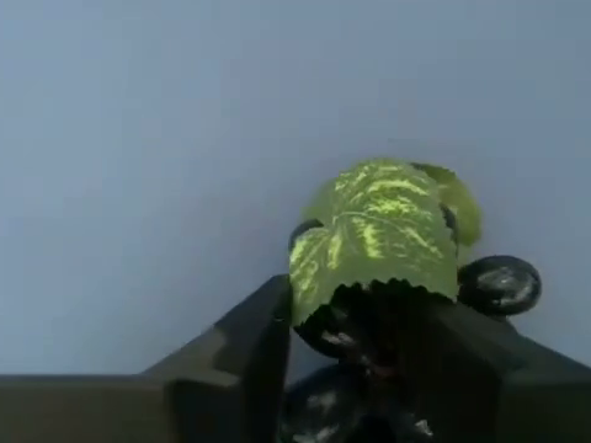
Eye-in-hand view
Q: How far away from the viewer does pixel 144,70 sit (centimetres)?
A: 12.3
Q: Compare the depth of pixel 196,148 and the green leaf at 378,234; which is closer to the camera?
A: green leaf at 378,234
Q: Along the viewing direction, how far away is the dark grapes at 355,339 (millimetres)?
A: 94
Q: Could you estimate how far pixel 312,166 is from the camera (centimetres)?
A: 12.0
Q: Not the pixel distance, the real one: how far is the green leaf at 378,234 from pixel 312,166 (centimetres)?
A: 4.2
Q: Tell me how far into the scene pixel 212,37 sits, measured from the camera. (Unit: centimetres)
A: 12.1
